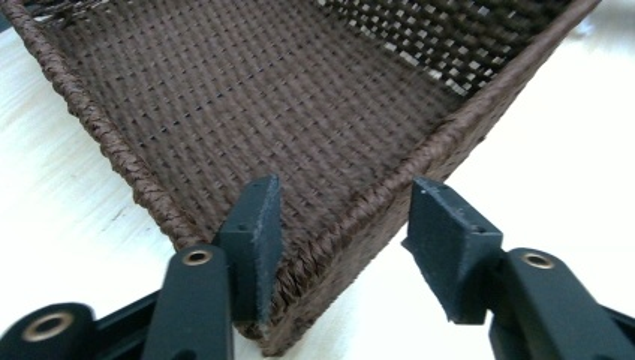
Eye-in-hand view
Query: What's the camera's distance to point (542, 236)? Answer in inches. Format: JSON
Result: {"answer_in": 9.0}
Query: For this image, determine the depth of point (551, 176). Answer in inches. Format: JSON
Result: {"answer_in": 10.0}
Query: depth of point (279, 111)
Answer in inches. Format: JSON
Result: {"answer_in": 10.9}
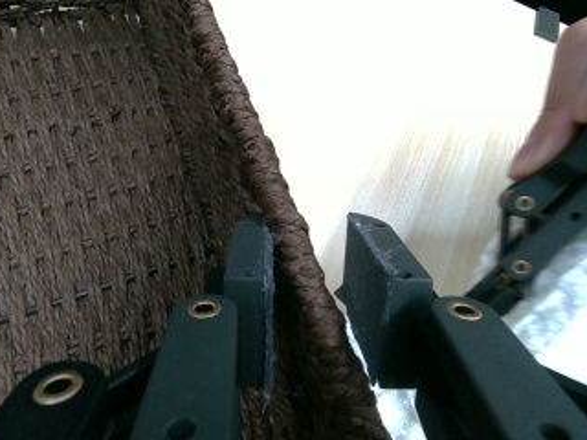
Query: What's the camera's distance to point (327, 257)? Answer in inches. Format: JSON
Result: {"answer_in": 9.0}
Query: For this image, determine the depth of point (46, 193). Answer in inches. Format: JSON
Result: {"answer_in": 7.7}
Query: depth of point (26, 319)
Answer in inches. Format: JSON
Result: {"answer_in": 6.7}
